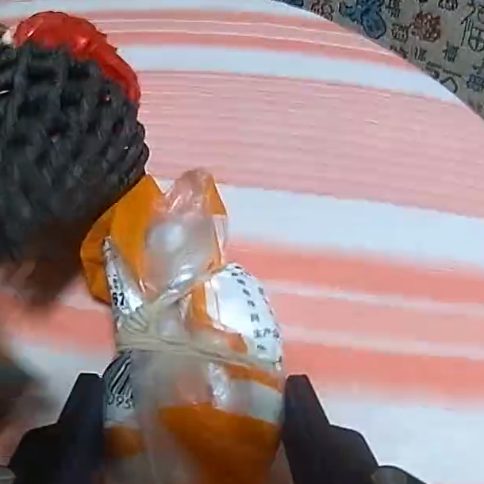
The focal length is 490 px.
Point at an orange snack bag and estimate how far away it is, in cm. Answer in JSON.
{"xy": [193, 411], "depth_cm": 9.6}
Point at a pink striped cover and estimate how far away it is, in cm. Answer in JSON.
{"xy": [448, 308], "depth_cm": 15.4}
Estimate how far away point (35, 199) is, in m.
0.116
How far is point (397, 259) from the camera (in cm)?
16.8
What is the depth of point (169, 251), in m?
0.123
